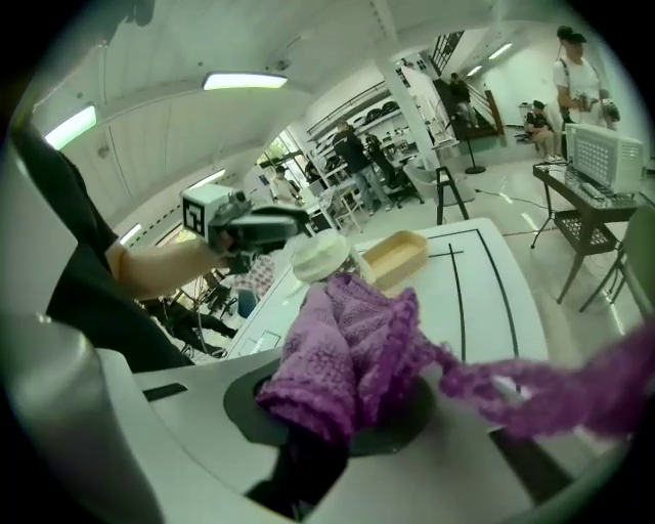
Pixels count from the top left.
> Does the surface at (217, 203) appear deeper in the image than the surface at (440, 249)?
A) No
B) Yes
A)
> I want to know how far the surface at (324, 129) is from the surface at (426, 148).
A) 2.11 m
B) 10.20 m
C) 22.40 m
D) 4.64 m
A)
> Report the depth value at the surface at (324, 129).
A) 2.72 m
B) 4.05 m
C) 1.83 m
A)
> the surface at (337, 170) further than 7 m from cam
A) Yes
B) No
B)
> how far away is the surface at (254, 141) from the camera in this shot
A) 8.11 m
B) 3.45 m
C) 5.29 m
B)
> distance from the surface at (249, 280) to the surface at (337, 170)?
A) 2.87 m
B) 1.06 m
C) 1.75 m
A)
> I'd like to know the distance between the surface at (440, 249) and the surface at (254, 141).
A) 1.24 m
B) 5.24 m
C) 2.55 m
B)
